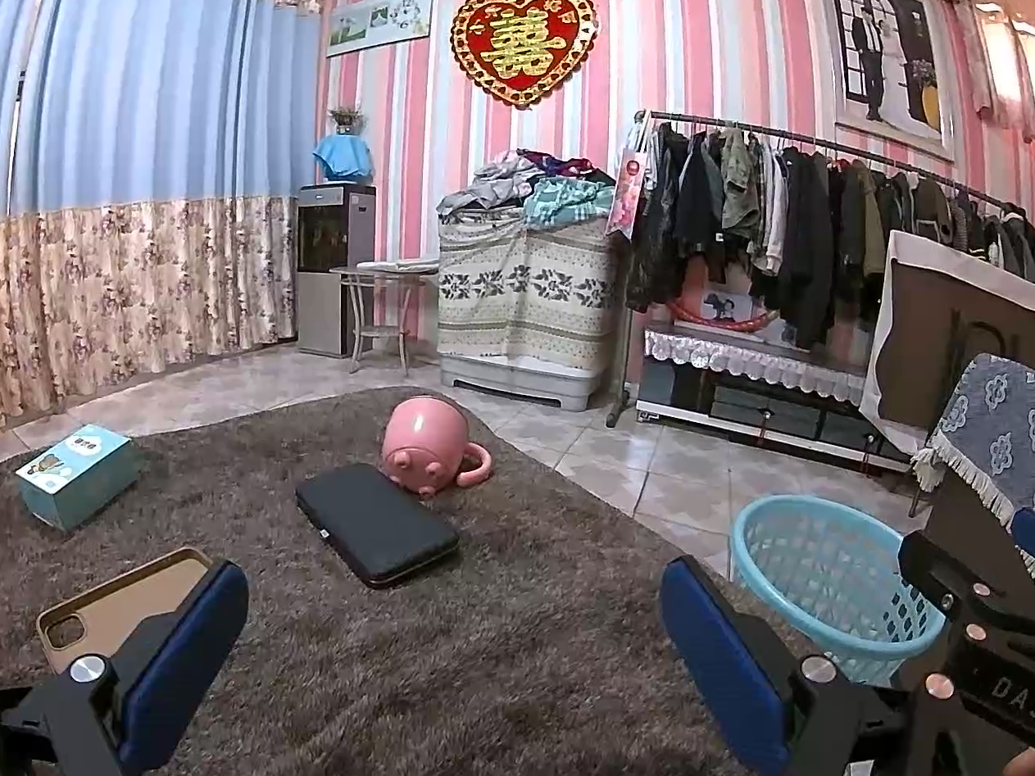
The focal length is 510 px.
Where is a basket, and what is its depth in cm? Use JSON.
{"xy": [818, 560], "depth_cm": 45.1}
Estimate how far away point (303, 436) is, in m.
0.53
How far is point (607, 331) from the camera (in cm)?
210.9
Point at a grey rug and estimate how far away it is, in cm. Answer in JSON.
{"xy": [449, 760], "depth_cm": 20.8}
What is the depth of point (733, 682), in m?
0.07
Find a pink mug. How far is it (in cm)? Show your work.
Pixel: (426, 442)
Endpoints: (390, 477), (467, 424)
Size in the image = √((467 - 390)² + (477 - 424)²) = 93 px
Actual size ≈ 8.7 cm
Depth = focal length × actual size / size in the image = 510 × 8.7 / 93 = 47.7 cm
